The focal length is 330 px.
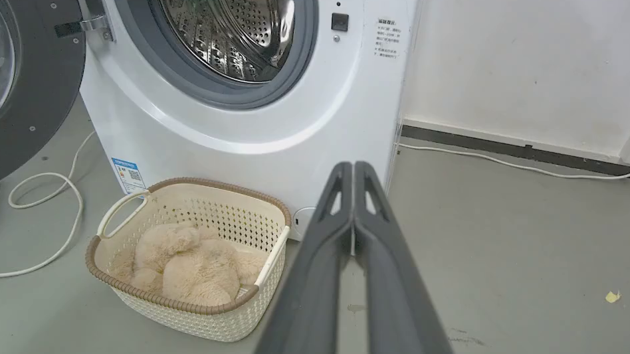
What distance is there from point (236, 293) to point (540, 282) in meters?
0.60

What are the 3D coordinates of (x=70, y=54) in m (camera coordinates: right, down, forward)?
(-0.382, -0.192, 0.521)

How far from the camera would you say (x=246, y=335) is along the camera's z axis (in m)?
0.57

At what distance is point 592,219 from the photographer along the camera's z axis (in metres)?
0.76

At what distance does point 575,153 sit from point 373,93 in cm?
81.7

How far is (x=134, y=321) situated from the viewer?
61.1cm

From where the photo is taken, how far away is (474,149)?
38.80 inches

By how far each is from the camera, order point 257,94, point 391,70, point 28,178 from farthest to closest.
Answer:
1. point 28,178
2. point 257,94
3. point 391,70

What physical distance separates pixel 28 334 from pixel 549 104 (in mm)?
1257

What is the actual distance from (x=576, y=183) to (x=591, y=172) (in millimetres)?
81

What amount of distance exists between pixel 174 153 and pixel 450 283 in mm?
608

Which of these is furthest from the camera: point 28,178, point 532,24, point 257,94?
point 28,178

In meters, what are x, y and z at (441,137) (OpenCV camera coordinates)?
(0.404, -0.127, 1.002)

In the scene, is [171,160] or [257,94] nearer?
[257,94]

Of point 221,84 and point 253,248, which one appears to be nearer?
point 221,84

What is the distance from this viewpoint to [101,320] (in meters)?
0.61

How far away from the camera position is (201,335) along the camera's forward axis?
0.56 m

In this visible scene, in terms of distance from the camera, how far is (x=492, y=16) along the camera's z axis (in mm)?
757

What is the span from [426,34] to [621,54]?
486mm

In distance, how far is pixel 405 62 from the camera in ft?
1.30

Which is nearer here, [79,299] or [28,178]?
[79,299]

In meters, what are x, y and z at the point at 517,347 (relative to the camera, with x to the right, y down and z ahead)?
(0.355, 0.300, 0.554)

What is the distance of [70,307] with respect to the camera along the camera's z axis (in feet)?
2.07
